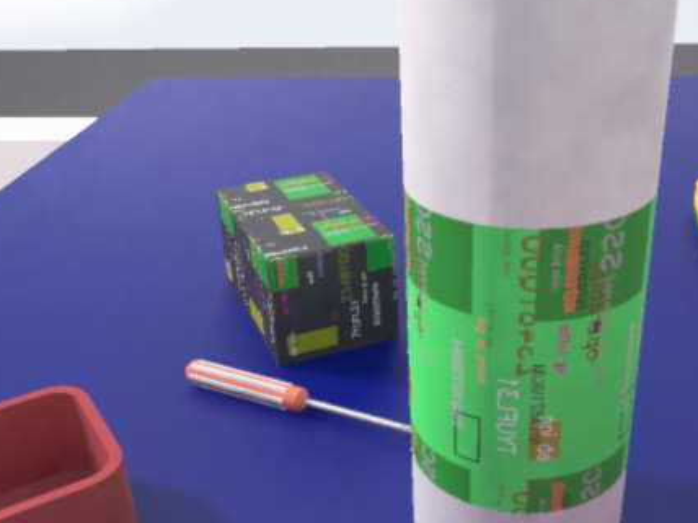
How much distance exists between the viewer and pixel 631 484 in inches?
15.59

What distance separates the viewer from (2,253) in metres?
0.67

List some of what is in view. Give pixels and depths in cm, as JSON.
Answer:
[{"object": "screwdriver", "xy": [268, 391], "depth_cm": 46.4}, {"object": "box", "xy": [309, 266], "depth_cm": 48.6}]

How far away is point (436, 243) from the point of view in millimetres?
298

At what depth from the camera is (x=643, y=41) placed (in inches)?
10.23

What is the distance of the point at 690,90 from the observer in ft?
3.16

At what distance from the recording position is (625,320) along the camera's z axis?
0.30 metres
